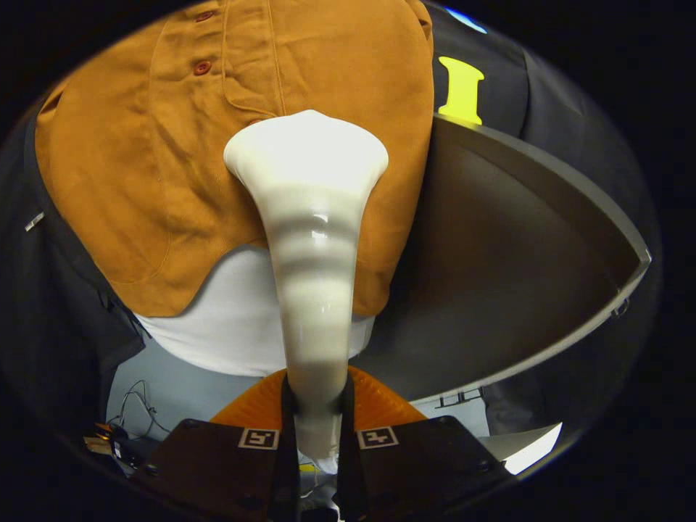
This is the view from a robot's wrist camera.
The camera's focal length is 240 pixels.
Need depth of the dark table at x=502, y=254 from the camera. I need it in mm. Leave out the unit.
Answer: 103
Between the orange-brown buttoned shirt at x=140, y=167 and the white undershirt at x=227, y=319, which is further from where the shot was taken?
Answer: white undershirt
Guess how far the white garment steamer at x=310, y=239 is from the lens. I need it in mm. Leave out the unit.
Answer: 111
Please identify which of the point at x=175, y=276 and the point at x=378, y=428 is nearest the camera.
Answer: point at x=378, y=428
Could you estimate how far the point at x=429, y=208 is from the camera? I need it in mm. Leave out the unit.
Answer: 177
